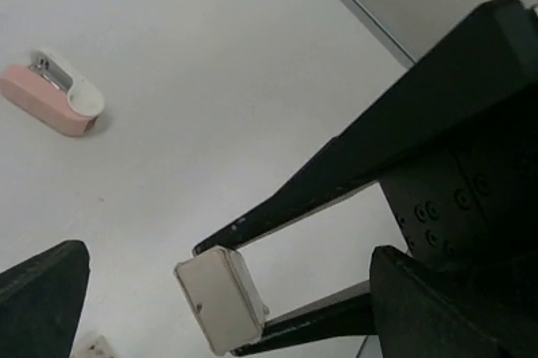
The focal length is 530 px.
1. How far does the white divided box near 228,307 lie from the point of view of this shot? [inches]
6.0 inches
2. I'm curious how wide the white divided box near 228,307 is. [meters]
0.020 meters
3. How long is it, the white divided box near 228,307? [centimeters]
2.9 centimeters
